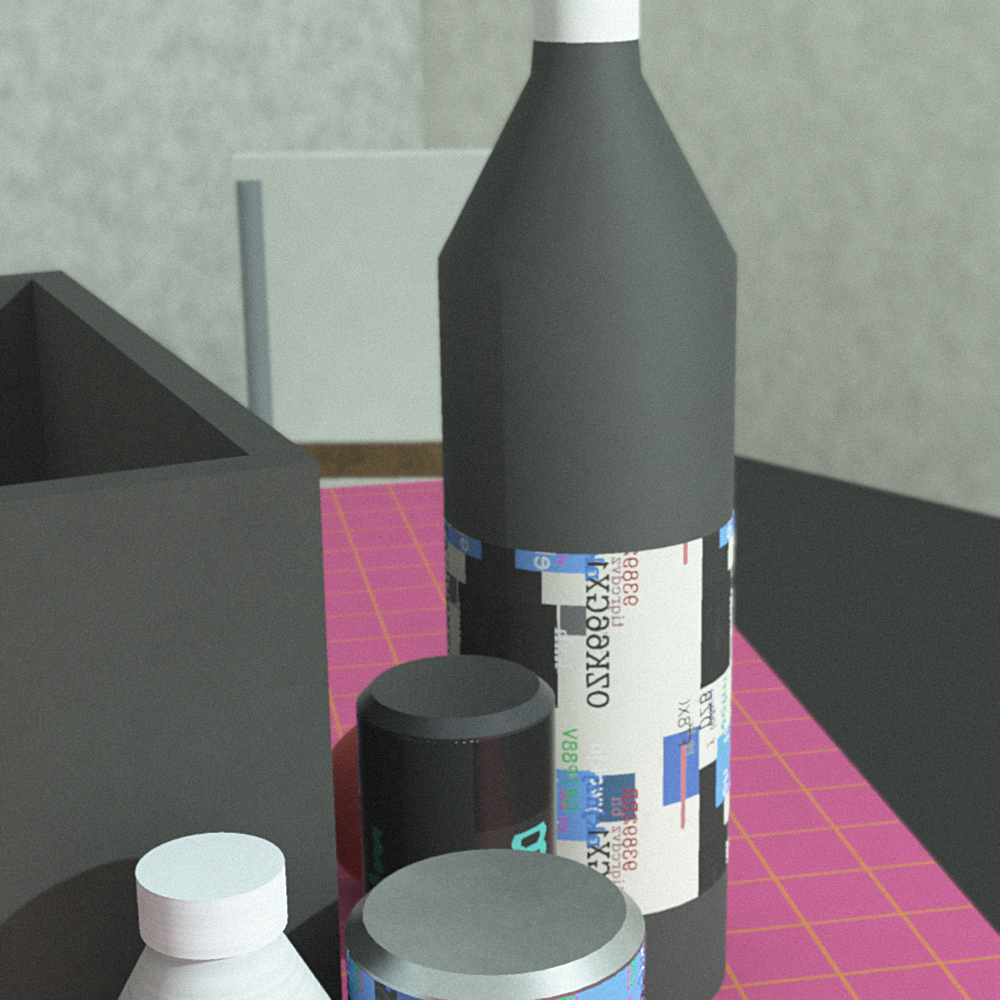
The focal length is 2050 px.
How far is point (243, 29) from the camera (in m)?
4.341
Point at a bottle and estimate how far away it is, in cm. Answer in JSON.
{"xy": [602, 469], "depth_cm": 57.3}
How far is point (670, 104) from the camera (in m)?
4.175
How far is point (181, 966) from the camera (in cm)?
40.8
